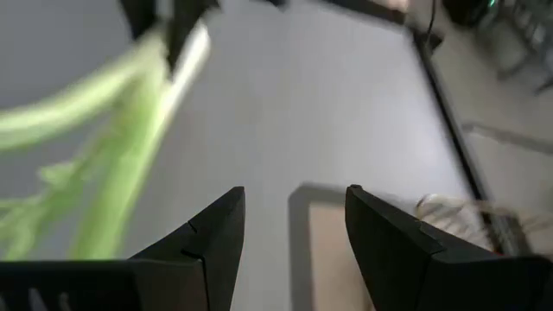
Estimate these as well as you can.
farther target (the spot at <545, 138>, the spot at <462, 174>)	The spot at <545, 138>.
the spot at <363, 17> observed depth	23.2 inches.
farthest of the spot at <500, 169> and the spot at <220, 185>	The spot at <500, 169>.
